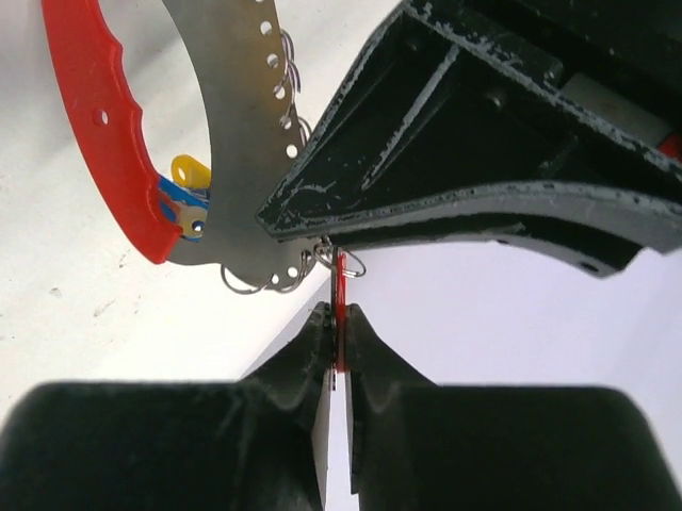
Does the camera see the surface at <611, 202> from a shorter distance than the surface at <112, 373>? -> Yes
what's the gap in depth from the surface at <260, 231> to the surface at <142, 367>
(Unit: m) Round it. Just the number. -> 0.24
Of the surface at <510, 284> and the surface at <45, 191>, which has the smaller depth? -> surface at <45, 191>
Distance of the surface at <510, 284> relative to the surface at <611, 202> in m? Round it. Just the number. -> 0.75
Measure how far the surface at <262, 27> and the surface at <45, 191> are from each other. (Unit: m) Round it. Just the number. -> 0.15
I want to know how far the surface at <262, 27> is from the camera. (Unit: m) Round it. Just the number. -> 0.12
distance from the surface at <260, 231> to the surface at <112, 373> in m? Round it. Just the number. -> 0.29
